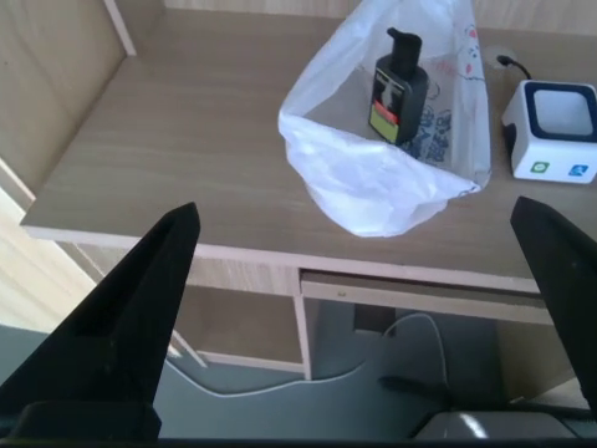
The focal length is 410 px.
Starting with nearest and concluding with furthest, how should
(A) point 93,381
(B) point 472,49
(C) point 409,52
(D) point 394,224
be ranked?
(A) point 93,381 → (D) point 394,224 → (C) point 409,52 → (B) point 472,49

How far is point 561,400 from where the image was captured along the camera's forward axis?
0.831 metres

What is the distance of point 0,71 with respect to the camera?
46.7 cm

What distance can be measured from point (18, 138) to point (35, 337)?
0.940 meters

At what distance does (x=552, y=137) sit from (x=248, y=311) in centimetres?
78.2

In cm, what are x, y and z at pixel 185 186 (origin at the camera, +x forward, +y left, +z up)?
(50.2, 13.5, 4.5)

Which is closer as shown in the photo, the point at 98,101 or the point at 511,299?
the point at 511,299

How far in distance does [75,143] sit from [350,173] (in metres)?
0.388

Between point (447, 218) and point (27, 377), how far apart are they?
1.478 feet

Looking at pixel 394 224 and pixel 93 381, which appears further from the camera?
pixel 394 224

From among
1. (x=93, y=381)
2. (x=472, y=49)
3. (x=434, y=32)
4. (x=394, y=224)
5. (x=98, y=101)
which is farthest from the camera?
(x=98, y=101)

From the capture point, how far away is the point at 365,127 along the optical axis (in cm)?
54.3

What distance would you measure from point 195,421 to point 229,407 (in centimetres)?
8.6

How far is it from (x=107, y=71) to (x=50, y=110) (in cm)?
12.7

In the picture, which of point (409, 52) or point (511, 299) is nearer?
point (409, 52)

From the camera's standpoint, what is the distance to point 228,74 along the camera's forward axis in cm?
62.8

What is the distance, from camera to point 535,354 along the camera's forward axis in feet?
2.862

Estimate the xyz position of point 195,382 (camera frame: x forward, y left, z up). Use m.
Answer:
(1.054, 0.261, -0.409)

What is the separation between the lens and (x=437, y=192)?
0.400 metres

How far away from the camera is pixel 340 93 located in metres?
0.565

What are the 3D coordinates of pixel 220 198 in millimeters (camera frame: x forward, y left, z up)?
(491, 91, 30)

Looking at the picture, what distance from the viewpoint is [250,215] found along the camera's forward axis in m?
0.473

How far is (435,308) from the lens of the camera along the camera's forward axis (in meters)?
0.540
